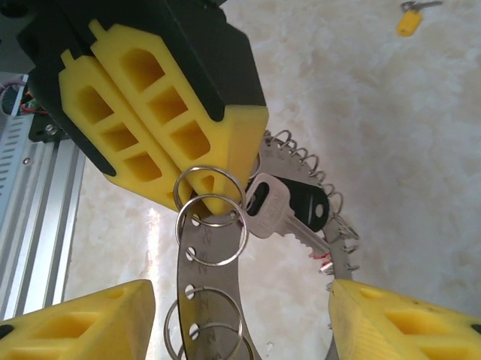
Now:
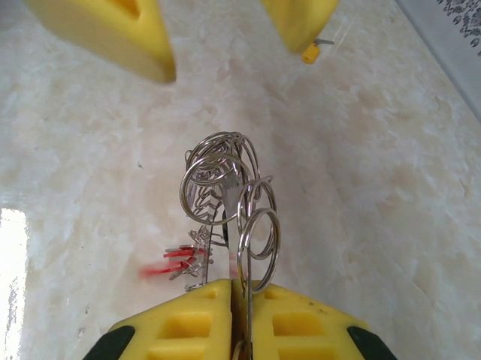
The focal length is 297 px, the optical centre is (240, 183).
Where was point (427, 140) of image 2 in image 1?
out of view
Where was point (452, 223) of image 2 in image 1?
out of view
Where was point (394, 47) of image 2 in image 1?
out of view
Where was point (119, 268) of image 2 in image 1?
hidden
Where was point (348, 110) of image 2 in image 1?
[462, 82]
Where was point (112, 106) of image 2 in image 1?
hidden
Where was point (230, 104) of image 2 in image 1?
[313, 99]
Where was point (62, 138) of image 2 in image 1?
hidden
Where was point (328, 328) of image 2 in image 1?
on the gripper
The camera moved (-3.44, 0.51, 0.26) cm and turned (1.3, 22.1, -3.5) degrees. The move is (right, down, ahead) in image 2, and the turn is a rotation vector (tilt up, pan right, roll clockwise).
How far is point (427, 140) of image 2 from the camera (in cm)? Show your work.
Match in image 1: out of view, so can't triangulate
Depth by eye ≈ 42.3 cm
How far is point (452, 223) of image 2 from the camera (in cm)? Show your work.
Match in image 1: out of view, so can't triangulate
Depth by eye ≈ 36.2 cm
